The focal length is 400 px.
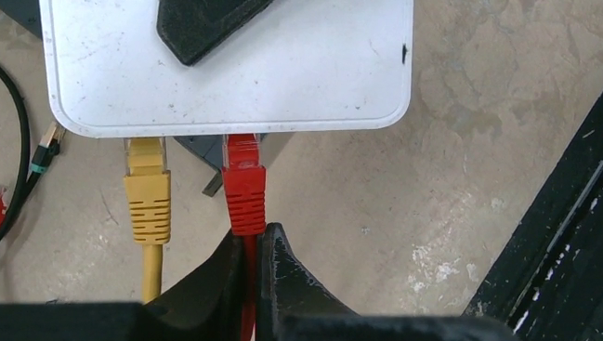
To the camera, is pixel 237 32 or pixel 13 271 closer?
pixel 237 32

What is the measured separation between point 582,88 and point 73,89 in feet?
1.28

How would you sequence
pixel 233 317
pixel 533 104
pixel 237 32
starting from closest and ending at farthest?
pixel 233 317, pixel 237 32, pixel 533 104

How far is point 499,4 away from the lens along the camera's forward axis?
0.35 m

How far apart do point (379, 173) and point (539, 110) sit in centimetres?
14.8

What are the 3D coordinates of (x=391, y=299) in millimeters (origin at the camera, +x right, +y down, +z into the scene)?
(69, 100, 315)

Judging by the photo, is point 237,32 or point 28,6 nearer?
point 237,32

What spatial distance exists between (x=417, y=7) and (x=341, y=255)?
0.732 feet

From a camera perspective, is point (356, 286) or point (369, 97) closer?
point (369, 97)

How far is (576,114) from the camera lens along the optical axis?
1.133ft

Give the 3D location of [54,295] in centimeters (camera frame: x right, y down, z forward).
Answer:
(-19.2, 9.7, 29.9)

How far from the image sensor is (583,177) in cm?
33.8

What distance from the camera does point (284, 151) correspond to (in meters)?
0.33

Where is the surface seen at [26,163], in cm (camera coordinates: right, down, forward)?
(-22.4, -0.6, 31.0)

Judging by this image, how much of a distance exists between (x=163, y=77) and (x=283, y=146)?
0.732 feet

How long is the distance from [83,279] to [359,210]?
0.22 m

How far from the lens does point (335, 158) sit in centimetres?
32.8

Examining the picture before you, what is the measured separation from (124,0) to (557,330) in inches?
14.27

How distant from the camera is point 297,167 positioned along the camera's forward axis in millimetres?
325

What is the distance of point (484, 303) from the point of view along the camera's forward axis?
32.0cm

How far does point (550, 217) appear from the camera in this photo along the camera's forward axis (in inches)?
13.05

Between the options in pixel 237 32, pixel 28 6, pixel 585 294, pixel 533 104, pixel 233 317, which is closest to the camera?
pixel 233 317

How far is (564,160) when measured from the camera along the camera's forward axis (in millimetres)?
340
